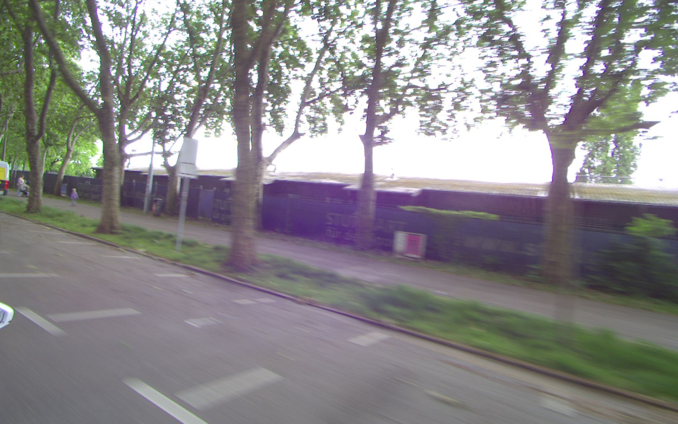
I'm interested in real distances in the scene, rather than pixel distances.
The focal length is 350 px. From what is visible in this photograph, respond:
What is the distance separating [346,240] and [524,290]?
28.6 feet

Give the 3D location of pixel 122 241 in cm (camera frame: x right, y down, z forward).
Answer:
(-757, 67, 1207)

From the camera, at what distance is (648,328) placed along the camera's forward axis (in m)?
7.50

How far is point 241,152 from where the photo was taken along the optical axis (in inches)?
351

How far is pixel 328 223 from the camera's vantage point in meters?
17.8

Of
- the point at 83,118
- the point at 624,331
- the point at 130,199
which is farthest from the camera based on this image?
the point at 83,118

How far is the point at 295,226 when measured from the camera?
1887cm

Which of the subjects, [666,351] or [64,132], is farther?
[64,132]

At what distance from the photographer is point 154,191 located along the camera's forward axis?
25848 millimetres

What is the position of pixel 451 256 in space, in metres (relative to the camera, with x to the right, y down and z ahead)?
(4.63, 1.40, 14.52)

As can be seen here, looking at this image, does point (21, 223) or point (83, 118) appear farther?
point (83, 118)

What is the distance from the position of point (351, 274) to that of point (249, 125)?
4.77 metres

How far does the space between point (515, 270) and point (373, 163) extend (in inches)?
275

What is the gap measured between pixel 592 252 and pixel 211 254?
12871 mm

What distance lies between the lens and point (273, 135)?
21629 mm

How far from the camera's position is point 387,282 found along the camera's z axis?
8.97 metres

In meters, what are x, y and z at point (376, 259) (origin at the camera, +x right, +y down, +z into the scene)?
(1.42, 1.43, 13.67)

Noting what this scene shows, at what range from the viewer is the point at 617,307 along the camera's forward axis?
9.29 m

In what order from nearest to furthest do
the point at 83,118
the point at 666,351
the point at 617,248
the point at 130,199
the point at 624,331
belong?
the point at 666,351 < the point at 624,331 < the point at 617,248 < the point at 130,199 < the point at 83,118

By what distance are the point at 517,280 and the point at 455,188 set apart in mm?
8628

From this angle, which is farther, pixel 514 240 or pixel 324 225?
pixel 324 225

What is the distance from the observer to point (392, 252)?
16.0 m

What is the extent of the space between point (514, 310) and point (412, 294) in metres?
2.13
